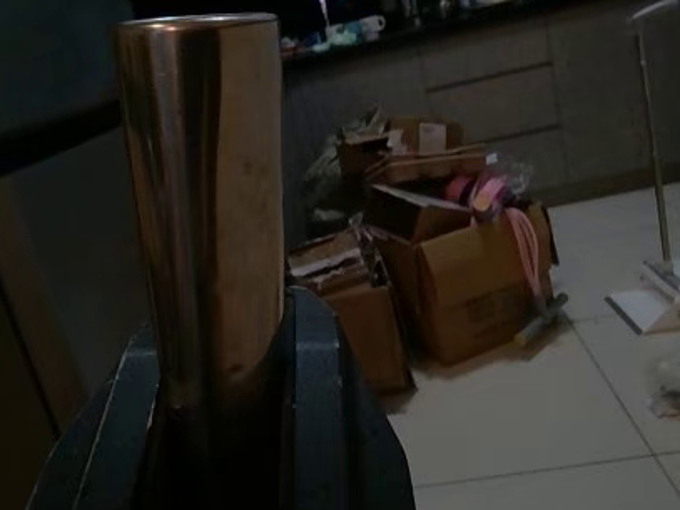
| point column 55, row 285 vs point column 87, row 470 farther | Point column 55, row 285. |
| camera depth of point column 500, row 181 | 1471 mm. |
| larger camera distance point column 99, row 423 or point column 37, row 318 | Point column 37, row 318. |
| point column 258, row 209 observed depth | 69 mm. |
| camera-to-point column 60, row 459 distance | 71 mm. |
